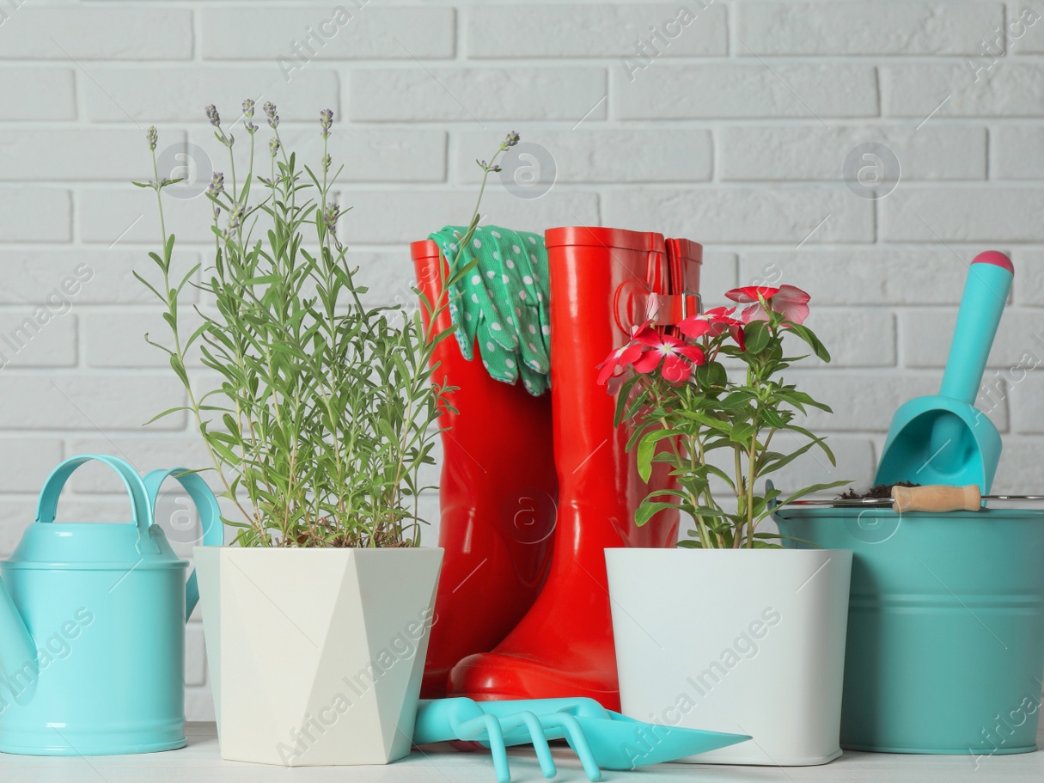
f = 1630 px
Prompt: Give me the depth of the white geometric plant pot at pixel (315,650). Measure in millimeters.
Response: 1088 millimeters

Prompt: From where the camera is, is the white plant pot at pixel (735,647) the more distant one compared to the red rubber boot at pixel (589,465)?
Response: No

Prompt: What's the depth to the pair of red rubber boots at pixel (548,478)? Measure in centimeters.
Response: 137.9 centimeters

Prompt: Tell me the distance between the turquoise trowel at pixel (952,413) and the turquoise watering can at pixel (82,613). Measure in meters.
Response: 0.661 meters

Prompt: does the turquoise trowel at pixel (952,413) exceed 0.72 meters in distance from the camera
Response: Yes

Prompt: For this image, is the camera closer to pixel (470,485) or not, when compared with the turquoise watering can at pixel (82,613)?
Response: No

